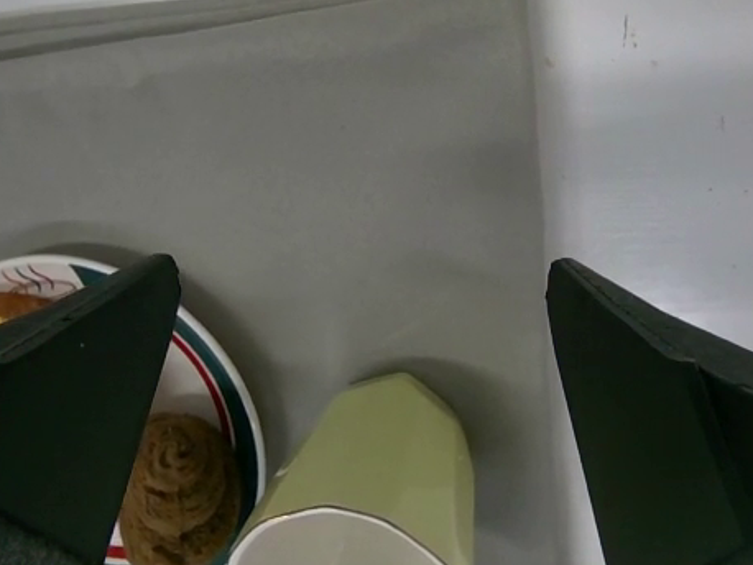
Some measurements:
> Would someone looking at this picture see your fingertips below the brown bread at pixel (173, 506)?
No.
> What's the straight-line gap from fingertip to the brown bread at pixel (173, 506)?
About 7.6 inches from the brown bread at pixel (173, 506).
